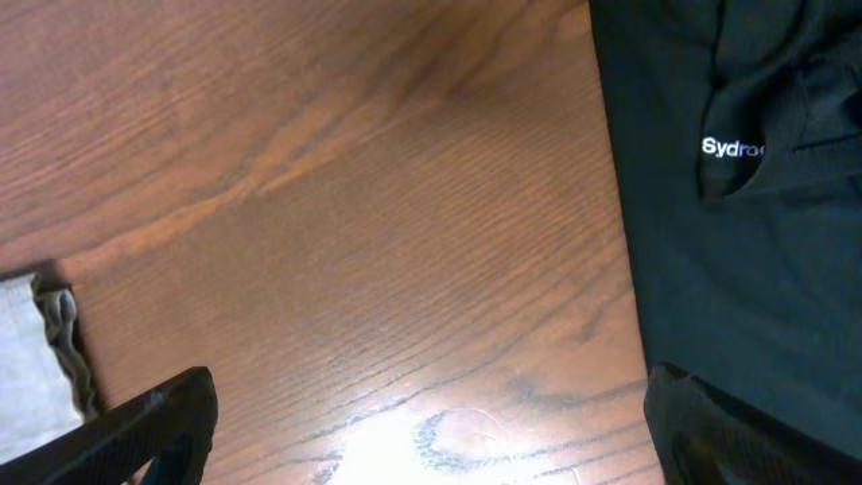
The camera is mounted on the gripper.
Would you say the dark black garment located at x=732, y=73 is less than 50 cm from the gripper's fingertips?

yes

